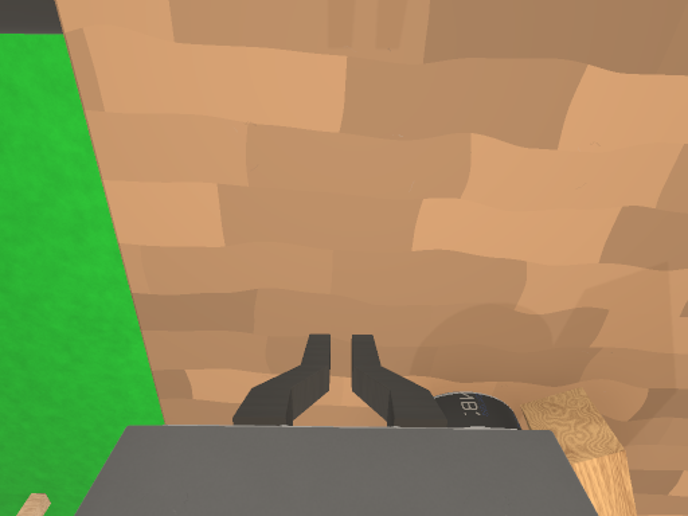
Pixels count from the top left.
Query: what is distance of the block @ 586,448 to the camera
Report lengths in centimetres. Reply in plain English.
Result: I'd estimate 22.6 cm.
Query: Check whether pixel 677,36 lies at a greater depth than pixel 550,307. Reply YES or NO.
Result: NO
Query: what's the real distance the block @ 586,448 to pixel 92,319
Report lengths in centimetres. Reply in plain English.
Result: Estimated: 151.8 cm.
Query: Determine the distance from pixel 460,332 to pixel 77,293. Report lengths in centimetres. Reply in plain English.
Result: I'd say 143.4 cm.
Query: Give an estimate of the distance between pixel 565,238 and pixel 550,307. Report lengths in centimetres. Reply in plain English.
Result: I'd say 4.4 cm.
